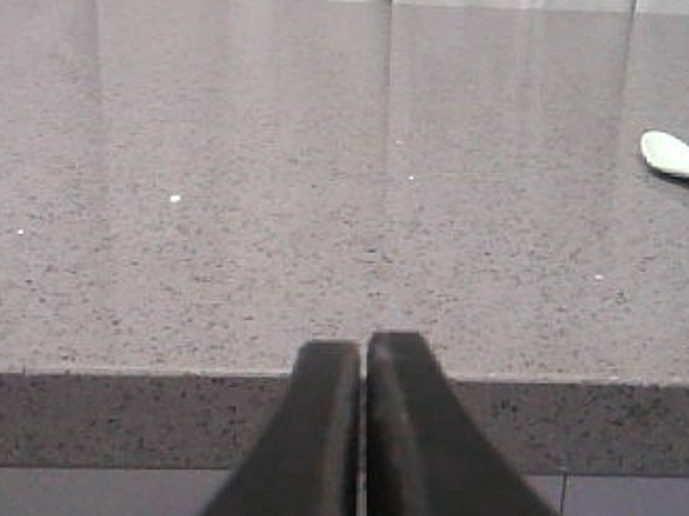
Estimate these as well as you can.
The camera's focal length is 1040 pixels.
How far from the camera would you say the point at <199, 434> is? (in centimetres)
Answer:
38.5 centimetres
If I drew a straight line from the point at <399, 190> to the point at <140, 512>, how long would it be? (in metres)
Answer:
0.206 metres
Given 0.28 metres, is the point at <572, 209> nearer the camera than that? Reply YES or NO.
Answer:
NO
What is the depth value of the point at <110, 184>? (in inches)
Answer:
20.6 inches
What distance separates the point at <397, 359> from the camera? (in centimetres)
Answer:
11.3 centimetres
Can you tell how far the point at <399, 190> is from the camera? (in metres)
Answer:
0.532 metres
